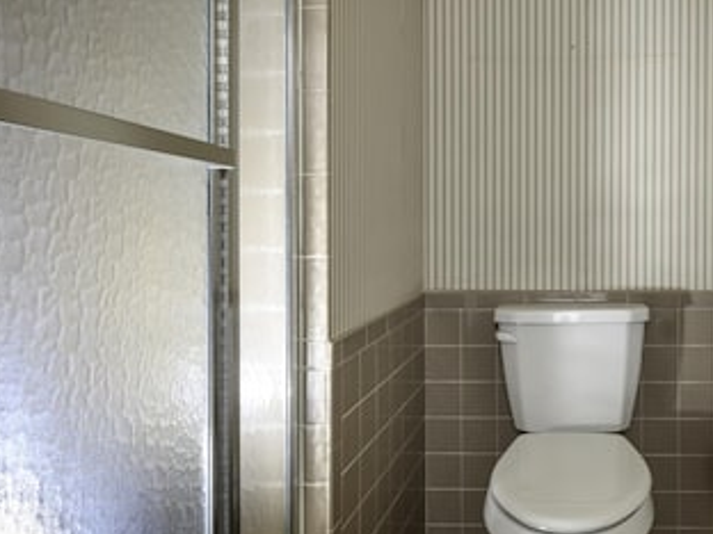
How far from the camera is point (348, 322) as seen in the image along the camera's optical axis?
6.73 ft

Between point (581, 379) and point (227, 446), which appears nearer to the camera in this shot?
point (227, 446)

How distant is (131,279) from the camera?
1.29 metres

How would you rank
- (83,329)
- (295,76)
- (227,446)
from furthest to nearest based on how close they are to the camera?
(295,76) > (227,446) > (83,329)

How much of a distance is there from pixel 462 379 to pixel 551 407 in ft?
1.30

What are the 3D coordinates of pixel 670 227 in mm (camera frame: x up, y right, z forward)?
(132, 1018, 2972)

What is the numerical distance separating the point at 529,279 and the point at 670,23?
0.94m

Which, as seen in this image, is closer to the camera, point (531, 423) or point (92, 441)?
point (92, 441)

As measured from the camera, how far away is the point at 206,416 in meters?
1.51

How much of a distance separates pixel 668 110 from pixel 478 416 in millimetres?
1172

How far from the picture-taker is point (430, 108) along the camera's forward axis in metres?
3.11

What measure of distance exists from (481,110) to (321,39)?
128cm

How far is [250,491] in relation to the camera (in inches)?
65.1

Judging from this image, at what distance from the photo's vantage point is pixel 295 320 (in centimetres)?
185

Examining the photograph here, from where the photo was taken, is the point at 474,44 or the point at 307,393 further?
the point at 474,44

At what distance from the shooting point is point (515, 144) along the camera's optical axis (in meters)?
3.06

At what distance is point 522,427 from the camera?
9.34 feet

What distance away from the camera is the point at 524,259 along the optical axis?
3.07 metres

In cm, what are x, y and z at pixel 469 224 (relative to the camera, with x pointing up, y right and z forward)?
(14, 37, 310)

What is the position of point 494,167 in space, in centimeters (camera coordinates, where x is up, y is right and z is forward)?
(32, 45, 307)

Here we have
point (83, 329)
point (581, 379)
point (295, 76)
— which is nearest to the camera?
point (83, 329)

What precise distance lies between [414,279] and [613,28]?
3.39 ft

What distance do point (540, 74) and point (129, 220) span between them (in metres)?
2.05
